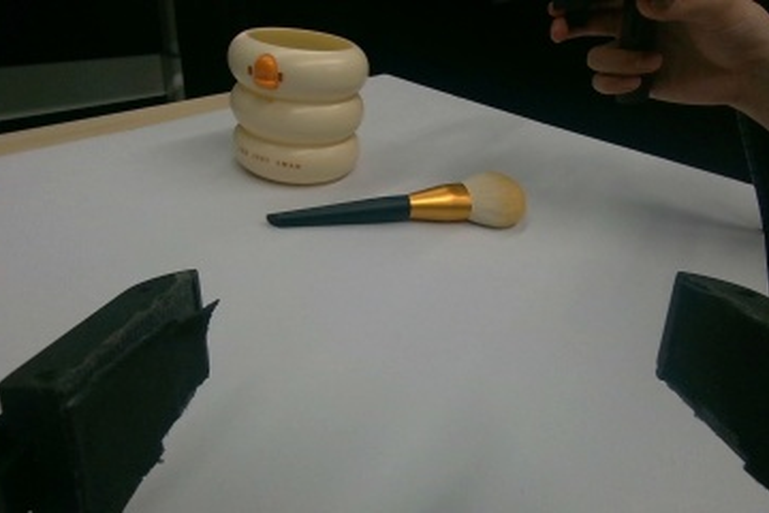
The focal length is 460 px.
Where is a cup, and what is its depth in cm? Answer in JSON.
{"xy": [297, 67], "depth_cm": 31.0}
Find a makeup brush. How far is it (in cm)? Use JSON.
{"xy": [483, 201], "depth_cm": 33.8}
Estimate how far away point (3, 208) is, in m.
0.287
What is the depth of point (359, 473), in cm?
17.6
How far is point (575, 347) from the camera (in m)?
0.253
